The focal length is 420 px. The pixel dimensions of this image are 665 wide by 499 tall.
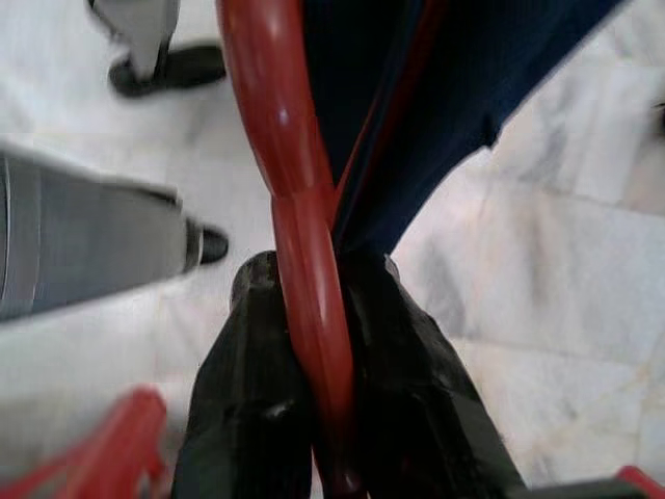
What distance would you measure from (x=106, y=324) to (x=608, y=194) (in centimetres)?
91.9

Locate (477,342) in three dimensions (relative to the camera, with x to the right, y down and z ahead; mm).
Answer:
(258, 178, 743)

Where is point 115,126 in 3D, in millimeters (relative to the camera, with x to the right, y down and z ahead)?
(-330, -177, 629)

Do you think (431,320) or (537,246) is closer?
(431,320)

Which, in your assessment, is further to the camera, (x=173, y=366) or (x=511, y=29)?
(x=173, y=366)

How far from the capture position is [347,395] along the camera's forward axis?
61 millimetres

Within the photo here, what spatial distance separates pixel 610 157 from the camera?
800 mm

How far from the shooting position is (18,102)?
23.61 inches

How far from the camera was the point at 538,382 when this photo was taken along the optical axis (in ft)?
2.506

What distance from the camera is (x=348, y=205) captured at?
7.3 cm

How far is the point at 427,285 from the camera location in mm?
731

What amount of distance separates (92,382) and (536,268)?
77.1 centimetres

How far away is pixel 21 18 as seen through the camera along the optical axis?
603 millimetres

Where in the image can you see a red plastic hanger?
(302,208)

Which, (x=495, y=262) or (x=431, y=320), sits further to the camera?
(x=495, y=262)

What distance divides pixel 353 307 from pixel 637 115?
99.3cm

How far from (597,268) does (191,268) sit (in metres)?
0.763

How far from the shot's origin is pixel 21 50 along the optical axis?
1.976ft
